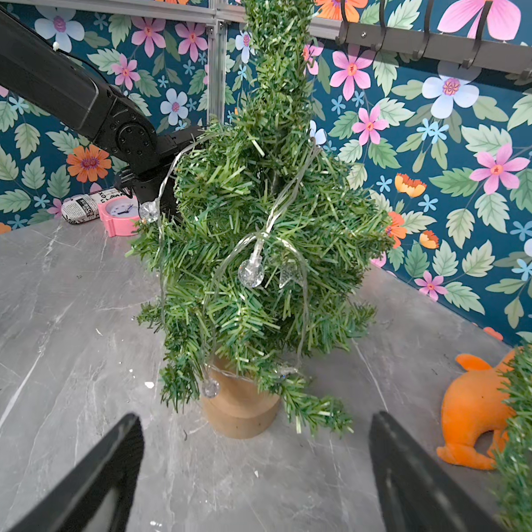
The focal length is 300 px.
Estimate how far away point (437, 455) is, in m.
0.386
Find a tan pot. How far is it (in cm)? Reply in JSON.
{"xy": [241, 410], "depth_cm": 35.0}
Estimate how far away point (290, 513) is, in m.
0.327
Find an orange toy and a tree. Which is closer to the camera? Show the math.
Orange toy: at (476, 412), depth ≈ 38.1 cm
Tree: at (244, 327), depth ≈ 20.0 cm
Compare the depths: 20.0 < 38.1
Closer: tree
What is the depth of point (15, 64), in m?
0.266
